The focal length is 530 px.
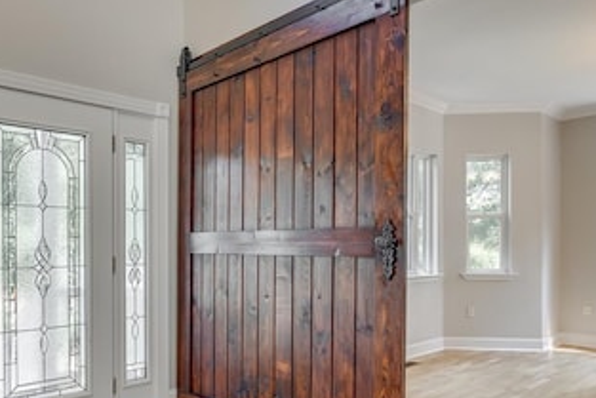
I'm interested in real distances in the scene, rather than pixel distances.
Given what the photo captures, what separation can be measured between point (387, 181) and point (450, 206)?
3984 mm

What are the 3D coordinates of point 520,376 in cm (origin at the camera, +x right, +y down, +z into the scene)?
(192, 159, 498)

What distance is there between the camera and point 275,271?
116 inches

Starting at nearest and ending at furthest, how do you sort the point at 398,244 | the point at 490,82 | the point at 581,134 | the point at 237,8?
1. the point at 398,244
2. the point at 237,8
3. the point at 490,82
4. the point at 581,134

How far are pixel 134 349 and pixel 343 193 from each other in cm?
177

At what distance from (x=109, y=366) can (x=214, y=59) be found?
6.78 ft

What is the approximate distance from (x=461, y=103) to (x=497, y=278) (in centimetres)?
196

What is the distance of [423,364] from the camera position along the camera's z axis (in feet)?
17.3

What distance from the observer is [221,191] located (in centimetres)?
329

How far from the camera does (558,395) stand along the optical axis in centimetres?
440

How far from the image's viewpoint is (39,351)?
2.75m

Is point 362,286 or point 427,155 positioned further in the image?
point 427,155

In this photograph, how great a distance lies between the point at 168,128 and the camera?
11.7 feet

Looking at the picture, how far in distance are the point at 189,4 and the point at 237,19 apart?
1.86ft

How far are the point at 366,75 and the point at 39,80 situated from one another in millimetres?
1793

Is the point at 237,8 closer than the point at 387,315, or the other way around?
the point at 387,315

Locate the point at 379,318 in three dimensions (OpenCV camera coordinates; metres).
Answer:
(0.35, 0.55, 2.43)

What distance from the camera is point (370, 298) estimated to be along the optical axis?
249cm

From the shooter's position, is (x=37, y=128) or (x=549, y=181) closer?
(x=37, y=128)

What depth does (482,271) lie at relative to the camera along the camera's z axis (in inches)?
246

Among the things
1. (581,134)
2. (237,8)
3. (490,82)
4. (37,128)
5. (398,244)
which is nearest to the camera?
(398,244)

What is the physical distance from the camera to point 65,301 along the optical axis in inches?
114

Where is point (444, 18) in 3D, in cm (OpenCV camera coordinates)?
(96, -122, 402)
